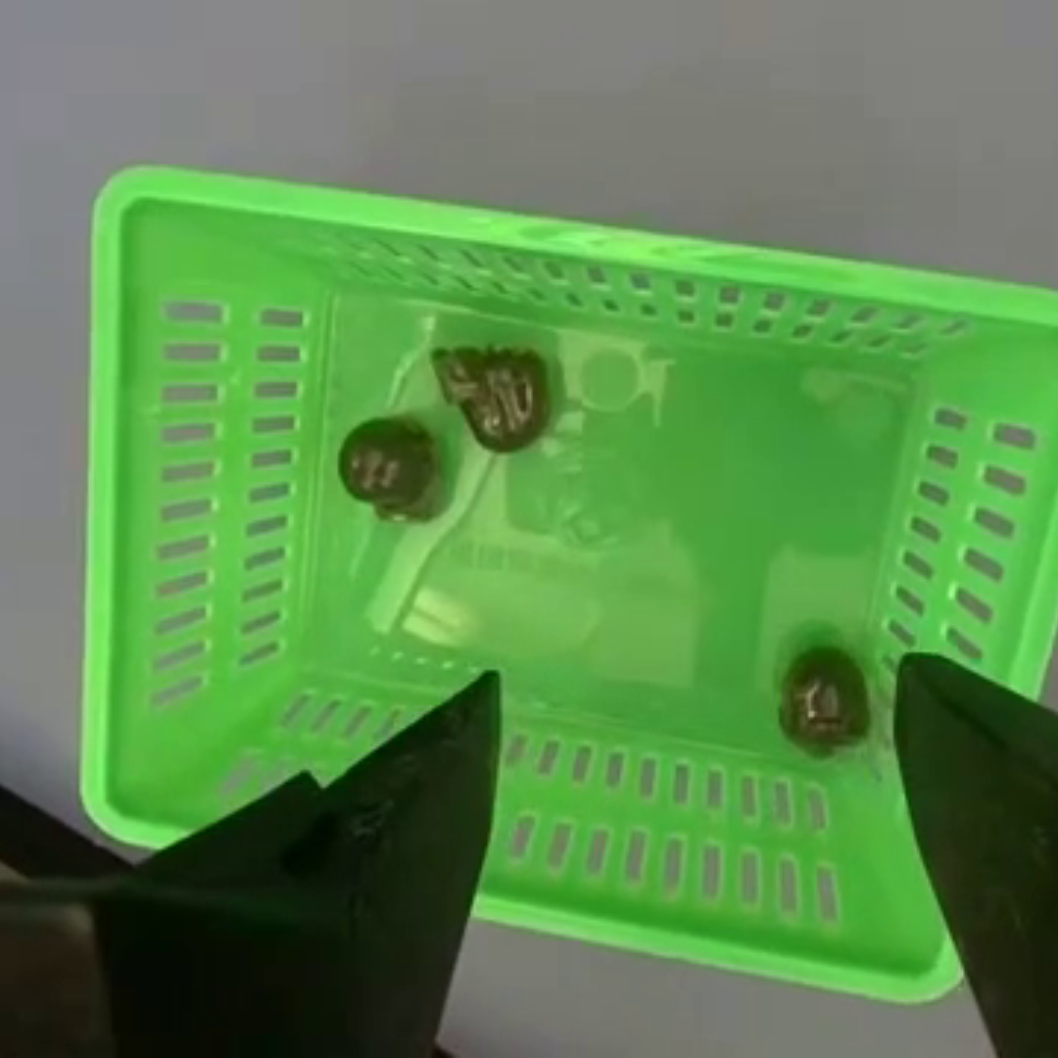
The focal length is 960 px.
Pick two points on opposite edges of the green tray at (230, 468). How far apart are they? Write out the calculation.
Real size ≈ 15.3 cm
Edge pixels: (88, 486), (1048, 661)
Apparent size = √((1048 - 88)² + (661 - 486)²) = 976 px
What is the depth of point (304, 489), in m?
0.203
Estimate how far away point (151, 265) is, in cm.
15.1
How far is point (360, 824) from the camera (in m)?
0.066
